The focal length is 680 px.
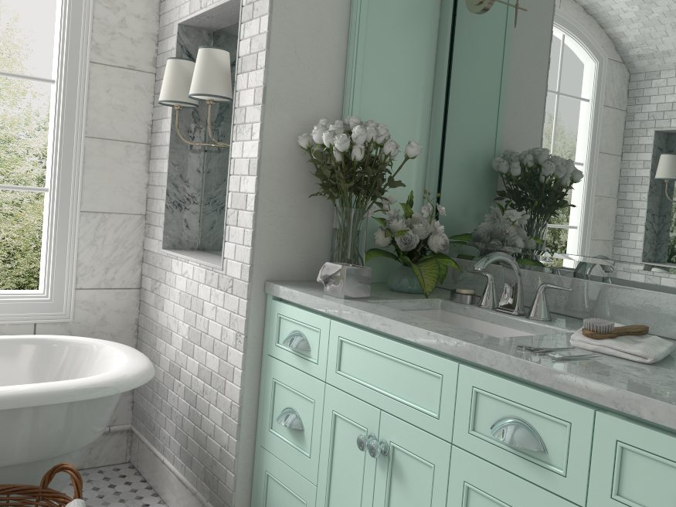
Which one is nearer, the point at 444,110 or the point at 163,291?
the point at 444,110

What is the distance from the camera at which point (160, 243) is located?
3.38m

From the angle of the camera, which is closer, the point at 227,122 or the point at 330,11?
the point at 330,11

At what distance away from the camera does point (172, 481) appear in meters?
3.17

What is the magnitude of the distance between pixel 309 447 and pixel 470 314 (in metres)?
0.72

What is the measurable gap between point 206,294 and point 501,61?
4.99 ft

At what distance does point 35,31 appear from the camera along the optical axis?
25.6 ft

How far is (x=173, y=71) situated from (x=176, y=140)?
0.38 metres

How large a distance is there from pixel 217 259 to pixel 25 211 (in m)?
5.80

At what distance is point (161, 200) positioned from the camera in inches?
133

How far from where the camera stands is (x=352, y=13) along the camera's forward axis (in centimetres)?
269

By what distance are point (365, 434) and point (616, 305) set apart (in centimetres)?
90

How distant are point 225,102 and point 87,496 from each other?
1934 millimetres

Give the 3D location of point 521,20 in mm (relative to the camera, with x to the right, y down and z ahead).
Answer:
(688, -875, 2534)

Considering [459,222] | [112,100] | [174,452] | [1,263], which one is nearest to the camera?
[459,222]

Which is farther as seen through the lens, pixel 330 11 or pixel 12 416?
pixel 330 11

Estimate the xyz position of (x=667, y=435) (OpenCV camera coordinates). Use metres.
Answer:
(0.63, 0.34, 1.30)

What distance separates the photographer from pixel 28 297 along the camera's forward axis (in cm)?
329

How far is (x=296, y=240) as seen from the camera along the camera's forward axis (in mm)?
2683

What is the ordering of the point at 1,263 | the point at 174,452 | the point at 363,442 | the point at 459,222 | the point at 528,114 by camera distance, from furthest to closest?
the point at 1,263
the point at 174,452
the point at 459,222
the point at 528,114
the point at 363,442

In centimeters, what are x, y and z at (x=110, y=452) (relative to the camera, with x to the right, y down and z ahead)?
(-118, 103, 360)

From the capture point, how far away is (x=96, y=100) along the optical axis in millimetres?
3360

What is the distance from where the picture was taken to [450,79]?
2843mm
